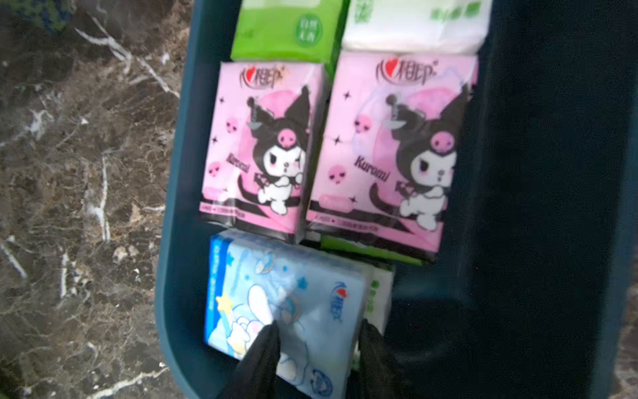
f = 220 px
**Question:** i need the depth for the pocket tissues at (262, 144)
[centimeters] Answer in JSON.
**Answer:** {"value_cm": 9.7}

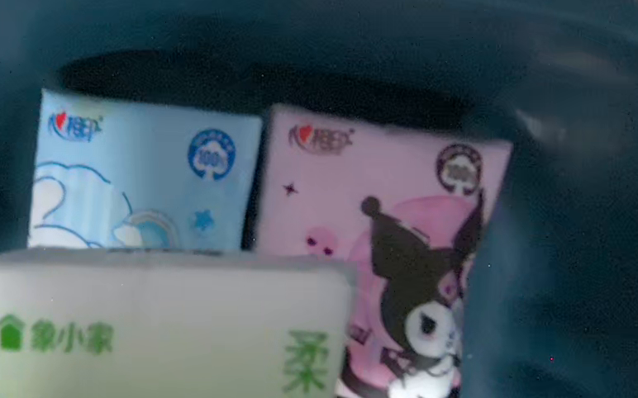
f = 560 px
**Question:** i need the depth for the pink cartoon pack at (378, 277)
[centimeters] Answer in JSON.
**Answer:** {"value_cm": 13.5}

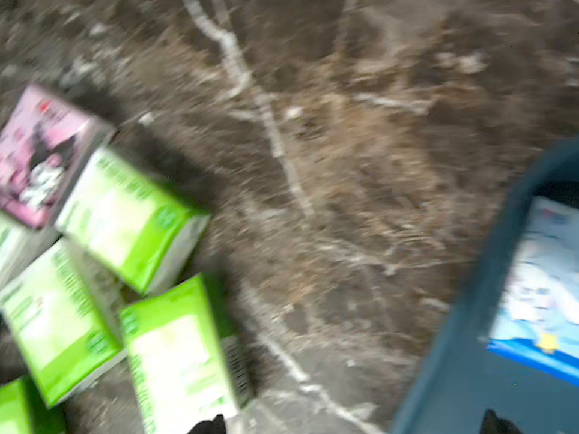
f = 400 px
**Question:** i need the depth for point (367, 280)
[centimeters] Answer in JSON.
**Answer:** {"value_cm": 23.1}

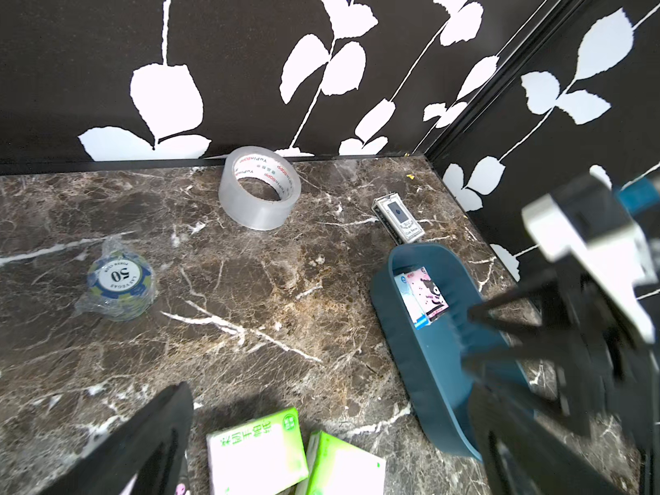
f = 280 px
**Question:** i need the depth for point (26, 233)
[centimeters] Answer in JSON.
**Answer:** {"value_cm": 25.0}

